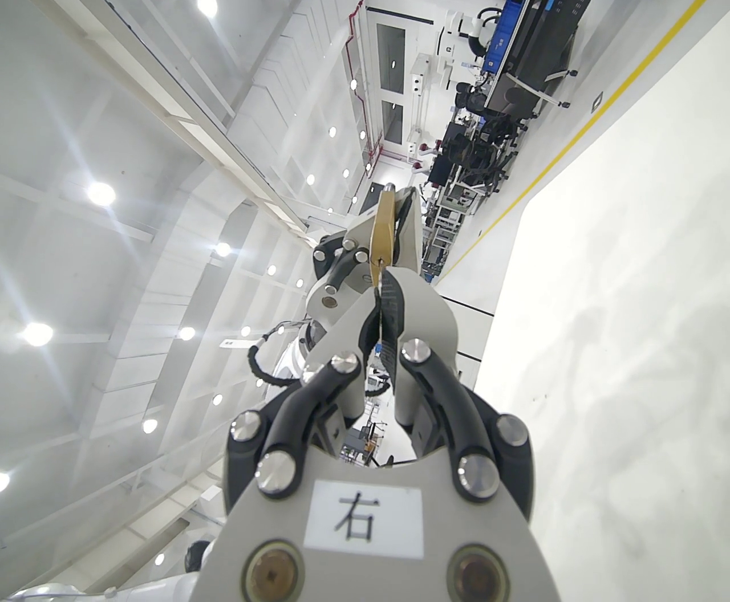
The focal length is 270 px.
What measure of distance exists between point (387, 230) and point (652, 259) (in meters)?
0.230

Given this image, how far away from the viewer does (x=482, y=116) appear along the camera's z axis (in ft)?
13.103

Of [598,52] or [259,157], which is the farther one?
[259,157]

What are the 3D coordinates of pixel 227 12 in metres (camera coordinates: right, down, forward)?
(-1.740, -3.359, 2.988)

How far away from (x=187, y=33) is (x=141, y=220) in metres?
2.108

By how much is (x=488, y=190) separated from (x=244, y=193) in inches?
150.61

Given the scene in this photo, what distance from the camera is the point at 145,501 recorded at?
3710mm

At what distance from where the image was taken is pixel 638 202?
9.64 inches

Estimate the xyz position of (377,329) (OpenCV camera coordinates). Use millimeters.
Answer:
(3, 17, 117)

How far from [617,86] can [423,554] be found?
2.679 meters

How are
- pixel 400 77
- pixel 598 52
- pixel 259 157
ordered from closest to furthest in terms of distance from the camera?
pixel 598 52, pixel 259 157, pixel 400 77

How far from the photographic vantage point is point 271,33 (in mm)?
3664

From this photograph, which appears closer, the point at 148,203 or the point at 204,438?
the point at 148,203

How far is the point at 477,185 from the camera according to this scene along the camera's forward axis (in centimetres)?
453.5

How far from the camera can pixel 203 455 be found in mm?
4739

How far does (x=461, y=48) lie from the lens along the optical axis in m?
3.340

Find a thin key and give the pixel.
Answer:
(380, 283)

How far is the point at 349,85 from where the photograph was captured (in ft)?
17.902
